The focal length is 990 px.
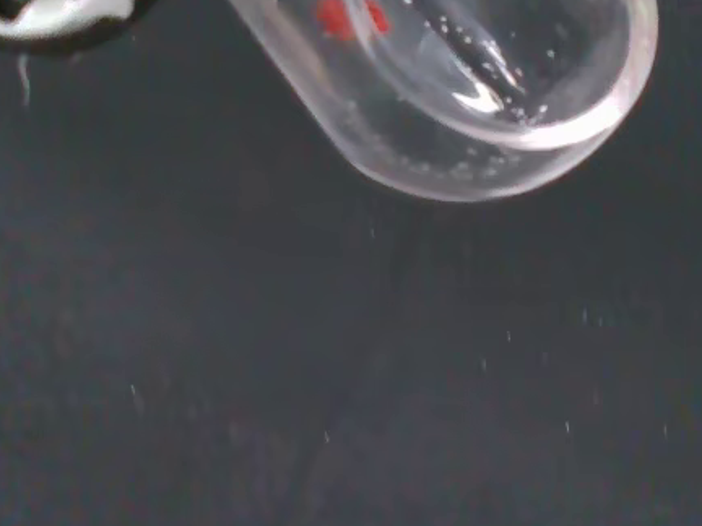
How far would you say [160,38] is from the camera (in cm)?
56.2

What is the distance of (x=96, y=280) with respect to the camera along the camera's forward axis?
390 millimetres

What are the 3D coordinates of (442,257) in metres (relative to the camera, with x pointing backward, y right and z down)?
(-0.439, 0.041, -0.003)

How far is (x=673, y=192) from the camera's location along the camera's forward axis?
1.699 feet

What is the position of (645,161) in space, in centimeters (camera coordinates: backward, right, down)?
(-53.8, 15.9, -5.5)

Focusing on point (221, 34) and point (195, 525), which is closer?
point (195, 525)

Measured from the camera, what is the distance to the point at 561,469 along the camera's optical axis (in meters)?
0.351

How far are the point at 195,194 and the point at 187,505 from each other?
0.567 feet

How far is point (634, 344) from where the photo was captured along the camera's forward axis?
413mm

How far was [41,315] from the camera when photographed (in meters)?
0.370

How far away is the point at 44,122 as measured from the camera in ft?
1.552

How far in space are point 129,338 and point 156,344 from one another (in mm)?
11

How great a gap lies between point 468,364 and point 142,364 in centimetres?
12.4

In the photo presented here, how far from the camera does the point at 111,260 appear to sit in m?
0.401

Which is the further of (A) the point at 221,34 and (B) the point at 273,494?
(A) the point at 221,34

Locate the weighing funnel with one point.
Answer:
(473, 21)

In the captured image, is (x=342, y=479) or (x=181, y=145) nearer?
(x=342, y=479)
